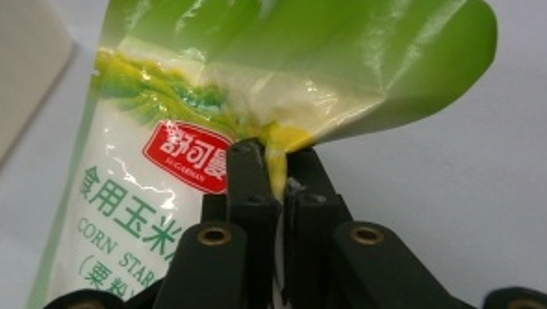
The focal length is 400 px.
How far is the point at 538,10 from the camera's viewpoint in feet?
0.75

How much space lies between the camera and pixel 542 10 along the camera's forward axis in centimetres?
22.8

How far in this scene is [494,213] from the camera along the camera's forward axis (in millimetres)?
183

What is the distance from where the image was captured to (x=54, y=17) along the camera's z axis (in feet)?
0.80

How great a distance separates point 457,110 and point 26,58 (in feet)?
0.80

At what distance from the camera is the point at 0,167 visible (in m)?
0.24

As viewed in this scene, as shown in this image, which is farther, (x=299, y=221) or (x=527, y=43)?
(x=527, y=43)

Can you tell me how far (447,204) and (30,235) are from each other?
0.22 m

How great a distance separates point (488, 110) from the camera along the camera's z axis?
0.21 meters

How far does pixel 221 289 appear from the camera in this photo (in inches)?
2.32

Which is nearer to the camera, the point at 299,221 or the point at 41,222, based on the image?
the point at 299,221

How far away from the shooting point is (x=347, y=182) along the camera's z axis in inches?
7.86

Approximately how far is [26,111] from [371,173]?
0.21 m

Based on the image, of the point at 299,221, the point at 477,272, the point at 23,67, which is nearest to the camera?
the point at 299,221

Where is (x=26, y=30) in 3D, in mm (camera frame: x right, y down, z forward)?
(-144, -73, 226)

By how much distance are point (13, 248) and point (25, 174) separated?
47mm

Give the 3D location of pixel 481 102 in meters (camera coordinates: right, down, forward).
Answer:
(0.103, -0.026, 0.209)
